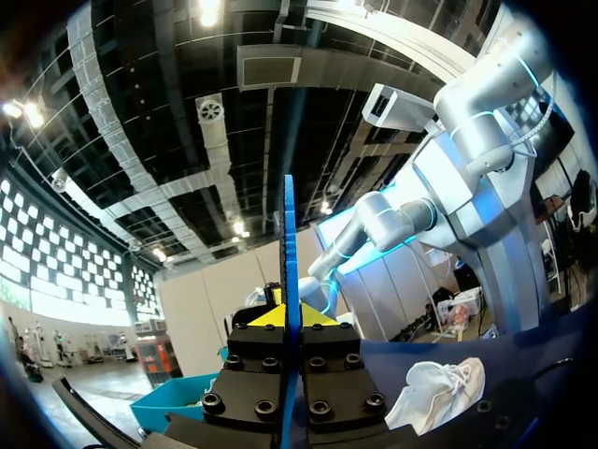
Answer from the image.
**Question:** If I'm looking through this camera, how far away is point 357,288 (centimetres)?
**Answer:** 234.6 centimetres

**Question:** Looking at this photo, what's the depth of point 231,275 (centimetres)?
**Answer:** 235.4 centimetres

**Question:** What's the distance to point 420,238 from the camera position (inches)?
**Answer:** 28.2 inches

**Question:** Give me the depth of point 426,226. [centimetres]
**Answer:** 61.6 centimetres

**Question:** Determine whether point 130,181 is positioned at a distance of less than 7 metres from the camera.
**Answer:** Yes

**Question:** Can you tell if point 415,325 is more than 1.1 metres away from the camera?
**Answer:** Yes

